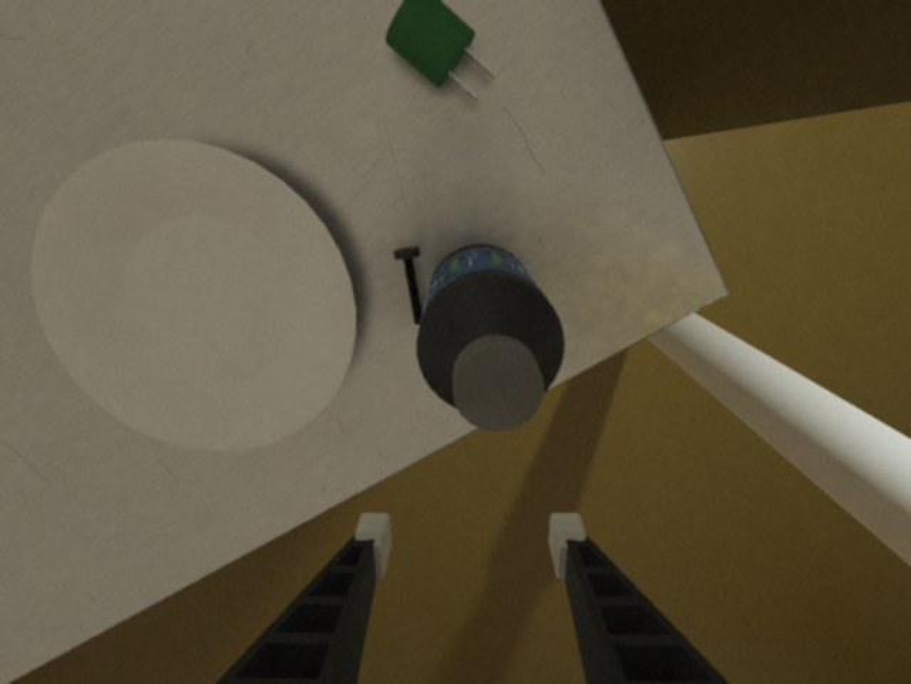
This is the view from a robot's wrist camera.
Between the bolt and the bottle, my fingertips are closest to the bottle.
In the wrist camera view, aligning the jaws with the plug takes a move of 1.7 cm to the left and 16.2 cm up.
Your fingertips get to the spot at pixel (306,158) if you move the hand 8.7 cm to the left, 11.3 cm up and 15.2 cm forward.
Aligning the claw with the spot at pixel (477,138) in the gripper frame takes 0.4 cm to the right and 12.3 cm up.
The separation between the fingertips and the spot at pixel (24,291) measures 30.1 cm.
